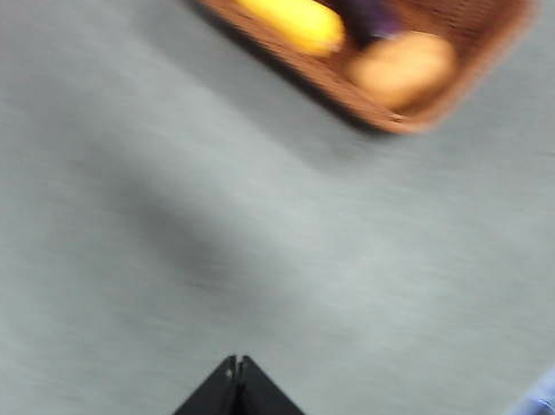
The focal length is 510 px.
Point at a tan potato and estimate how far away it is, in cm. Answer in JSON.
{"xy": [402, 69], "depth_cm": 47.7}
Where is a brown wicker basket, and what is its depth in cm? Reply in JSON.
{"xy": [480, 25], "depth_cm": 50.6}
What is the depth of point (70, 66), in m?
0.575
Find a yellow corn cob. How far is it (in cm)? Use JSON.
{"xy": [305, 24], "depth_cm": 49.0}
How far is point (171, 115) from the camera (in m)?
0.534
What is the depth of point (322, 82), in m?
0.468
